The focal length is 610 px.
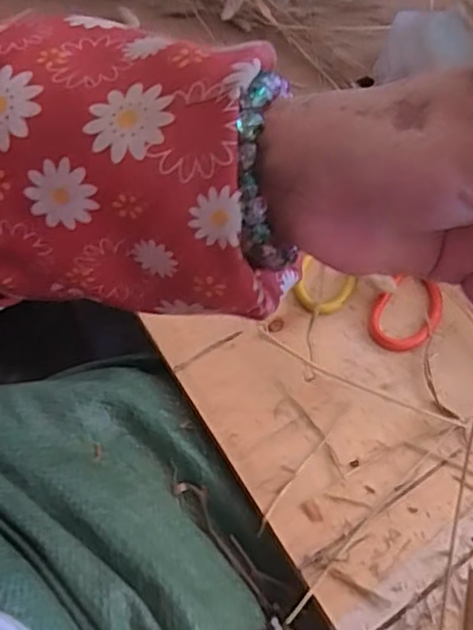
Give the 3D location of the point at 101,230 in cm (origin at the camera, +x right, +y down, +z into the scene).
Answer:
(-4.5, -2.9, 20.4)

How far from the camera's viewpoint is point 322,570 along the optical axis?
1.250 ft

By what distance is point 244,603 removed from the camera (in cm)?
37.6

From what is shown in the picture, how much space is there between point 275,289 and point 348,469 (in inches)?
8.42

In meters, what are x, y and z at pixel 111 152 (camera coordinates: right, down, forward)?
(-0.039, -0.050, 0.186)

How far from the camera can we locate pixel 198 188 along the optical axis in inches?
7.18

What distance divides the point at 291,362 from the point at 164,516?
0.136m

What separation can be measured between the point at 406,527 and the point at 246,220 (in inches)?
10.94

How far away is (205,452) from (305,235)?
267mm

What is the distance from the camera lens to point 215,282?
0.203m

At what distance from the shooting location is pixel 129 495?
389 mm

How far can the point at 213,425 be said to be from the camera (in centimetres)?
42.9

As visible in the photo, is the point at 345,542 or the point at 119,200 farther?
the point at 345,542

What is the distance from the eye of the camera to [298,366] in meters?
0.453

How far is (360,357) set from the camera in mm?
463

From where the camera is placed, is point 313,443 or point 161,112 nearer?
point 161,112

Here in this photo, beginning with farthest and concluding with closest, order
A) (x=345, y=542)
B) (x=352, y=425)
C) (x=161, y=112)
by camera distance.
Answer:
(x=352, y=425) → (x=345, y=542) → (x=161, y=112)

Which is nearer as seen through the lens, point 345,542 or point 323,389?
point 345,542

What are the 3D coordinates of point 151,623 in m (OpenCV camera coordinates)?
(-0.041, 0.149, 0.324)

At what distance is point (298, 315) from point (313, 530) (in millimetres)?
157

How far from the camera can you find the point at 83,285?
225mm

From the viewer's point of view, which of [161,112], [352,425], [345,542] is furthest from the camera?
[352,425]

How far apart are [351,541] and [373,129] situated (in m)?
0.295
